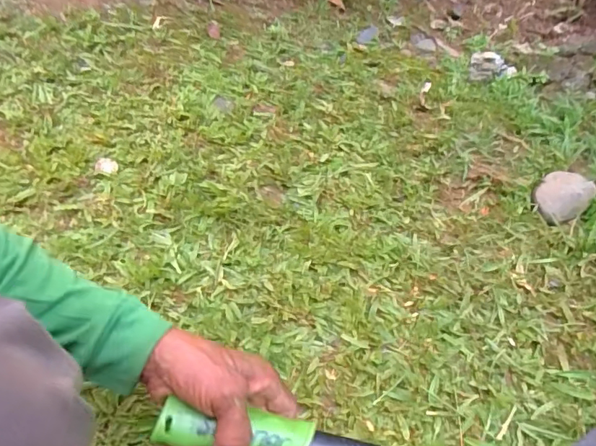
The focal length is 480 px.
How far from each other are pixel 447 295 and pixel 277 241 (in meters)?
0.239

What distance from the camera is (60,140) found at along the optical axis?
0.778 meters

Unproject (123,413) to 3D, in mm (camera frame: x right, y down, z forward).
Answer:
(-179, 199, 512)

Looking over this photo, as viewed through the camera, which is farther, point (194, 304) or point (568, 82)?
point (568, 82)

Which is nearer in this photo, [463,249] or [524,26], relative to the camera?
[463,249]

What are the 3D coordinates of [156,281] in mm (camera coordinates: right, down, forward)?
(-172, 73, 608)

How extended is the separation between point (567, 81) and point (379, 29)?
40.1 cm

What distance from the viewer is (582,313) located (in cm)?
56.7

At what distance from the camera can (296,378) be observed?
528 millimetres

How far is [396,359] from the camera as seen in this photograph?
0.537 meters

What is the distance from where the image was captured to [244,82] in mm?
892

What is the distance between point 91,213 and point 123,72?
33.6 cm

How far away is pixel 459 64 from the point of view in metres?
0.955

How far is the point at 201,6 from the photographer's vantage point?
1.054 metres

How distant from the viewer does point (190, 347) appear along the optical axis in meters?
0.388

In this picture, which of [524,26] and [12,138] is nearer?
[12,138]

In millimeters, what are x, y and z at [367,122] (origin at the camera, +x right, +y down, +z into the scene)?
(125, -177, 834)

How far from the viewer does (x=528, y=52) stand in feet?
3.216

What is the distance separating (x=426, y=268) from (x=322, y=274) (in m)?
0.140

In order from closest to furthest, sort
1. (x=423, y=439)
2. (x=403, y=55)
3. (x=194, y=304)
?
1. (x=423, y=439)
2. (x=194, y=304)
3. (x=403, y=55)

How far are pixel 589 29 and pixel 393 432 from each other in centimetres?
102.7

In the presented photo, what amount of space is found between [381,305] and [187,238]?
0.276 m

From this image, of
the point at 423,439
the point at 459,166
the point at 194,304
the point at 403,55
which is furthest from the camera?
the point at 403,55
